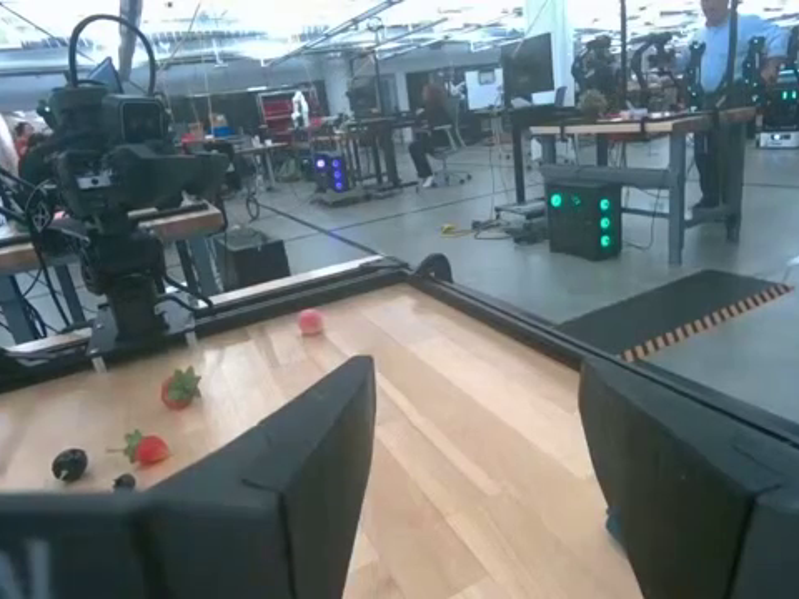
hmm, the red strawberry seen at (147, 450)... left of my hand or right?
Answer: Left.
How far is it, along the gripper's heading, from the fingertips to the red strawberry seen at (147, 450)? I need it in centimeters.
Answer: 27.8 centimeters.
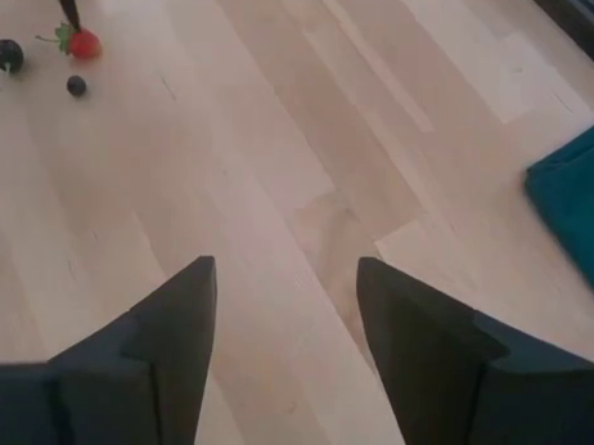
hmm, the dark berry seen at (5, 52)... left of my hand or right?
Answer: Left.
How far is it, along the gripper's heading, from the fingertips to the dark berry seen at (5, 52)? I need it in centimeters.
Answer: 26.6 centimeters.
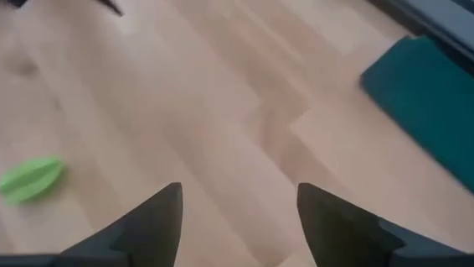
hmm, the bright green ridged toy fruit seen at (30, 180)... left of my hand or right?
Answer: Left.
How far is it, along the gripper's heading, from the fingertips to the bright green ridged toy fruit seen at (30, 180)? I need it in centimeters.
Answer: 20.8 centimeters.
